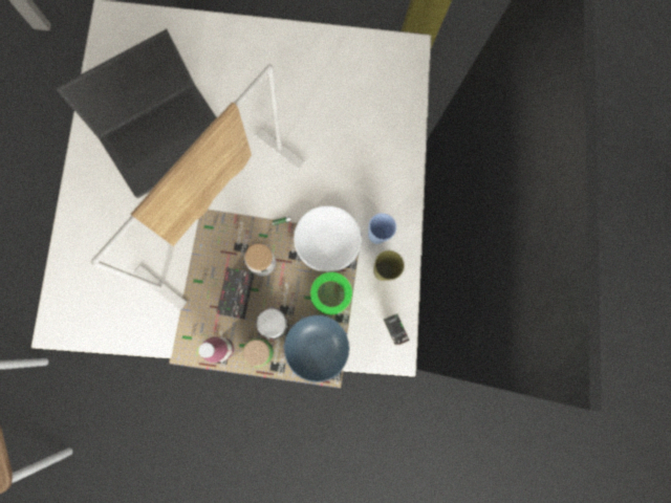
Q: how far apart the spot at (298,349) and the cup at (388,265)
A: around 33 cm
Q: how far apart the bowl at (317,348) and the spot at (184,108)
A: around 77 cm
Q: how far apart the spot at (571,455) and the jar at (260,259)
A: around 173 cm
